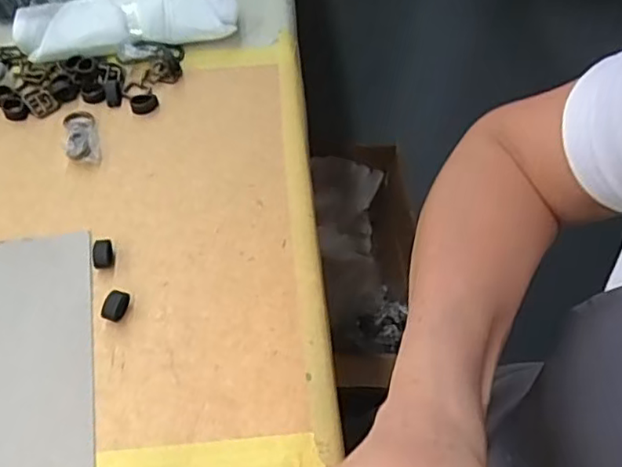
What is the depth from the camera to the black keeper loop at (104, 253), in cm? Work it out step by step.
Opposite edges: (103, 238), (103, 269)
Physical size across the line of sight ~ 2.0 cm
Size in pixels = 269 - 238 = 31 px
Focal length ~ 620 px
Depth = focal length * physical size / size in pixels = 620 * 2.0 / 31 = 40.0 cm
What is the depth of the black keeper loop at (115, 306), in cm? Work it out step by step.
Opposite edges: (122, 291), (109, 321)
Physical size across the line of sight ~ 2.1 cm
Size in pixels = sqrt((122 - 109)**2 + (321 - 291)**2) = 33 px
Depth = focal length * physical size / size in pixels = 620 * 2.1 / 33 = 39.5 cm
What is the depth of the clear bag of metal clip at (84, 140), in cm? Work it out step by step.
Opposite edges: (81, 111), (81, 162)
Physical size across the line of sight ~ 4.0 cm
Size in pixels = 162 - 111 = 51 px
Depth = focal length * physical size / size in pixels = 620 * 4.0 / 51 = 48.6 cm
